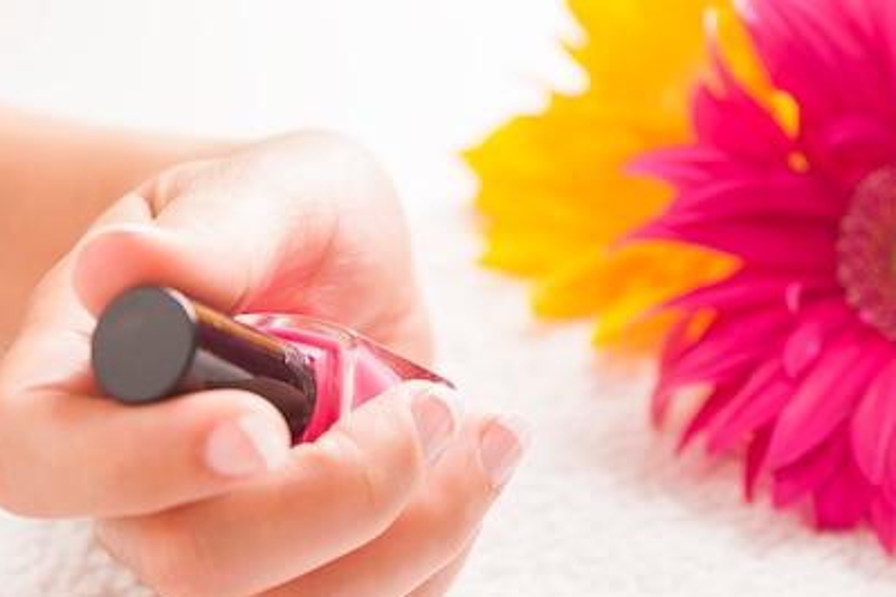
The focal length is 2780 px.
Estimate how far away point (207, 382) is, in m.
0.40
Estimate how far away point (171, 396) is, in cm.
39.7
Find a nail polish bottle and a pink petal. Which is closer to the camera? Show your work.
Nail polish bottle: pixel (243, 357), depth ≈ 40.9 cm
Pink petal: pixel (755, 290), depth ≈ 54.9 cm
Depths: 40.9 < 54.9
Closer: nail polish bottle
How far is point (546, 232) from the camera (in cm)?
62.9
